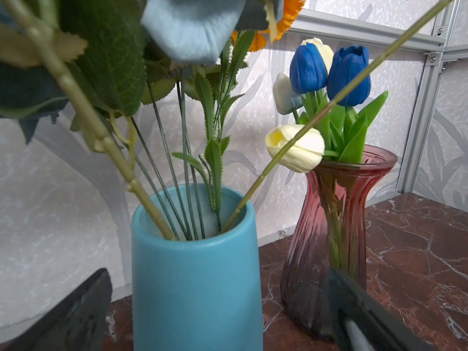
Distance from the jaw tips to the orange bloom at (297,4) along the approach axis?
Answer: I'd say 12 cm.
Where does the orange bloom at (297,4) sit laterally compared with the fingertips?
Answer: Estimate: 6 cm right.
